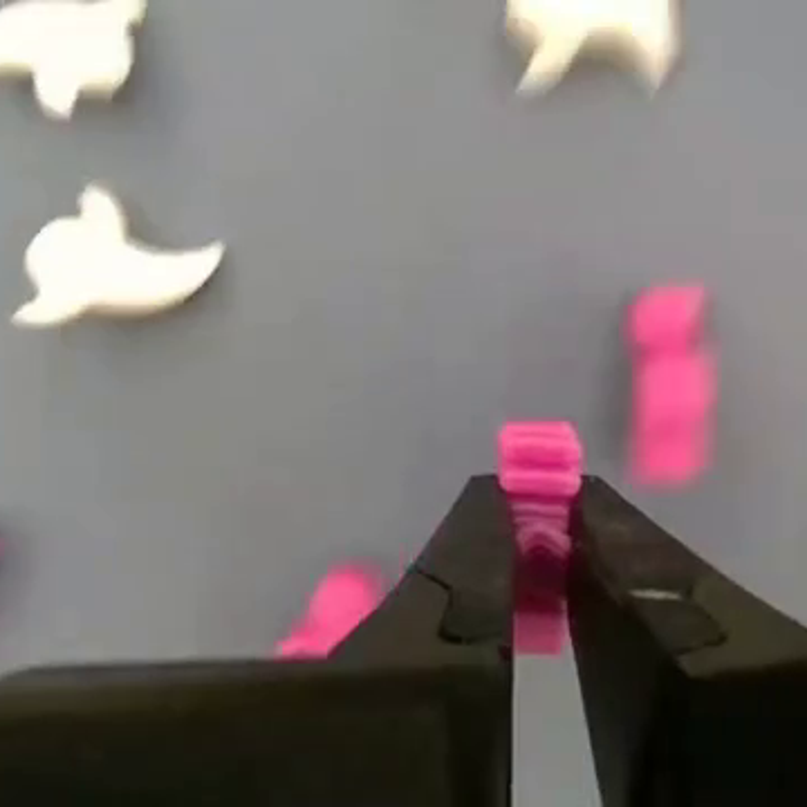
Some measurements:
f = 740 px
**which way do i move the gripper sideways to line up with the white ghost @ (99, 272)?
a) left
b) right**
a

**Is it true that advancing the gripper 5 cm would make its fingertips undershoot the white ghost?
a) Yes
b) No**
b

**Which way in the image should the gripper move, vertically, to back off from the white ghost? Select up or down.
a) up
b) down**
b

